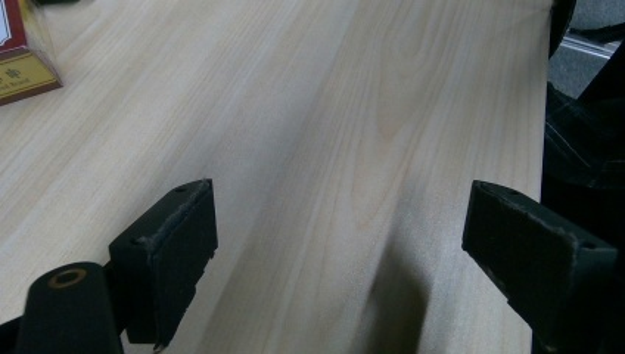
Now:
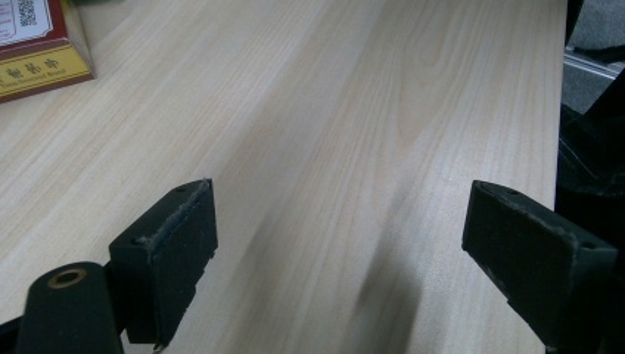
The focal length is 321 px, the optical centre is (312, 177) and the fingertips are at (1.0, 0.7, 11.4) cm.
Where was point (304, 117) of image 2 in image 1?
[280, 117]
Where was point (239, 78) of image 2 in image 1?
[212, 80]
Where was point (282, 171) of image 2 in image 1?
[258, 175]
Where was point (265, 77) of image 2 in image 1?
[239, 77]
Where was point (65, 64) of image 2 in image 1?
[28, 73]
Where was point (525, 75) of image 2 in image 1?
[509, 63]
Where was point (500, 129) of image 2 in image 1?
[483, 120]
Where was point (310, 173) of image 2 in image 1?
[287, 175]
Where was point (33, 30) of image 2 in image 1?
out of view
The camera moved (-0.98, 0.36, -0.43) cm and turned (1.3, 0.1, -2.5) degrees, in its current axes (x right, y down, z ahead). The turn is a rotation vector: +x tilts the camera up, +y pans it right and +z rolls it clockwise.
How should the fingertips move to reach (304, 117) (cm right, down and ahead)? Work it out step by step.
Same point in image 1: (280, 117)
Lens distortion: small
With the camera's turn undone = (280, 117) rotated by (-1.3, -0.1, 2.5) degrees = (282, 123)
Disparity in x = 282 − 304 = -22 px
Pixels from centre = 282 − 312 = -30 px
Depth = (focal length × move right − pixels from centre × move ahead) / disparity = (321 × (-0.98) − (-30) × (-0.43)) / (-22) = (-314.58 − 12.9) / (-22) = -327.48 / (-22) = 14.9 cm
Right of the camera = (x − centre x) × depth / focal length = (304 − 312) × 14.9 / 321 = -0.4 cm
Down from the camera = (y − centre y) × depth / focal length = (117 − 177) × 14.9 / 321 = -2.8 cm
Offset = (right, down, depth) − fingertips = (-0.4, -2.8, 14.9) − (1.0, 0.7, 11.4) = (-1.4, -3.5, 3.5) cm
Between the fingers? no
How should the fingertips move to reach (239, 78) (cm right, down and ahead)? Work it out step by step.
Same point in image 1: (212, 80)
Lens distortion: small
With the camera's turn undone = (212, 80) rotated by (-1.3, -0.1, 2.5) degrees = (216, 84)
Disparity in x = 216 − 239 = -23 px
Pixels from centre = 216 − 312 = -96 px
Depth = (focal length × move right − pixels from centre × move ahead) / disparity = (321 × (-0.98) − (-96) × (-0.43)) / (-23) = (-314.58 − 41.28) / (-23) = -355.86 / (-23) = 15.5 cm
Right of the camera = (x − centre x) × depth / focal length = (239 − 312) × 15.5 / 321 = -3.5 cm
Down from the camera = (y − centre y) × depth / focal length = (78 − 177) × 15.5 / 321 = -4.8 cm
Offset = (right, down, depth) − fingertips = (-3.5, -4.8, 15.5) − (1.0, 0.7, 11.4) = (-4.5, -5.5, 4.1) cm
Between the fingers? no
